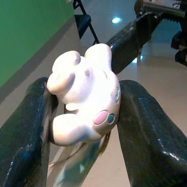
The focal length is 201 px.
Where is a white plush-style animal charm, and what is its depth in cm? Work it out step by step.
Position in the image: (85, 95)
Opposite edges: (80, 56), (88, 141)
Size in the image = sqrt((88 - 80)^2 + (141 - 56)^2) = 85 px
Physical size ≈ 3.8 cm
Distance = focal length * physical size / size in the image = 201 * 3.8 / 85 = 9.0 cm
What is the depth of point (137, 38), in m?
0.13
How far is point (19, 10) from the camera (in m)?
0.57
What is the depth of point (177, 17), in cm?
13.3
